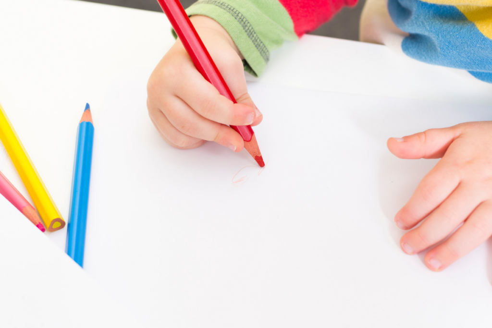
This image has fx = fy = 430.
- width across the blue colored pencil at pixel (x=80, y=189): 10 mm.
